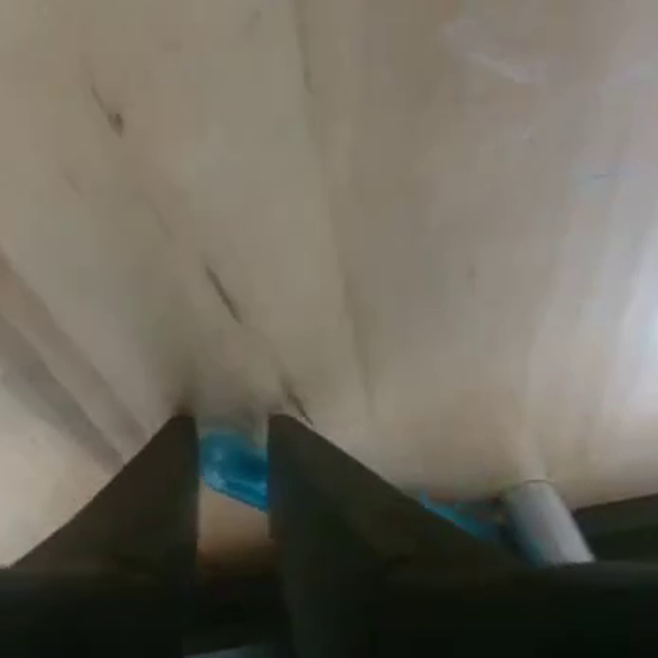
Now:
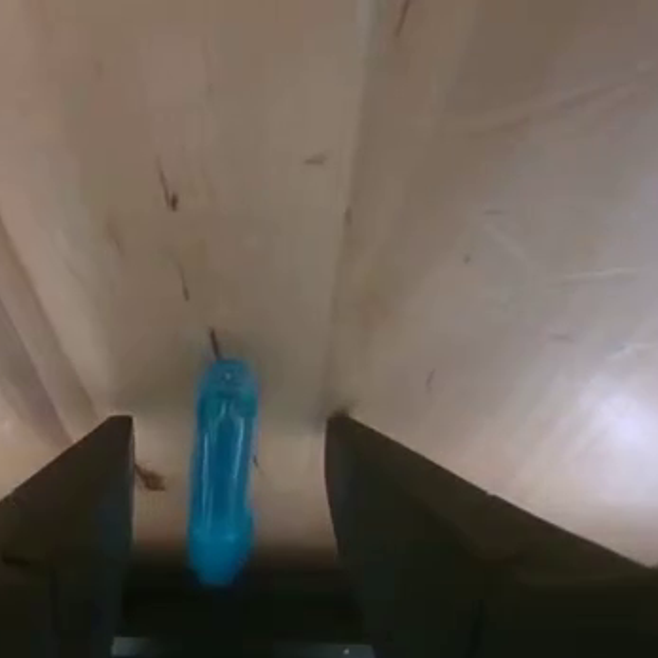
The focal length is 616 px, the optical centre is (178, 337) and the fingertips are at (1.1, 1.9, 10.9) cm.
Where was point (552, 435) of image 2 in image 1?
[634, 304]
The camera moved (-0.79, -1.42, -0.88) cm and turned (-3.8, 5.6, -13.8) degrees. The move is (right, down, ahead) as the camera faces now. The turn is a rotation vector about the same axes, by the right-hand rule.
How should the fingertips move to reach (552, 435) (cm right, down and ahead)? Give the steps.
Match in image 1: (634, 304)
Lens distortion: small
Corrected for the turn = (634, 304) rotated by (3.8, -5.6, 13.8) degrees = (547, 363)
Shift in y = 363 - 435 = -72 px
Pixels from centre = 363 - 337 = 26 px
Depth = (focal length * move down - pixels from centre * move ahead) / shift = (616 * (-1.42) - 26 * (-0.88)) / (-72) = (-874.72 - (-22.88)) / (-72) = -851.84 / (-72) = 11.8 cm
Right of the camera = (x - centre x) * depth / focal length = (552 - 178) * 11.8 / 616 = 7.2 cm
Down from the camera = (y - centre y) * depth / focal length = (435 - 337) * 11.8 / 616 = 1.9 cm
From the fingertips = (right, down, depth) - fingertips = (7.2, 1.9, 11.8) - (1.1, 1.9, 10.9) = (6.1, 0.0, 0.9) cm
Between the fingers? no
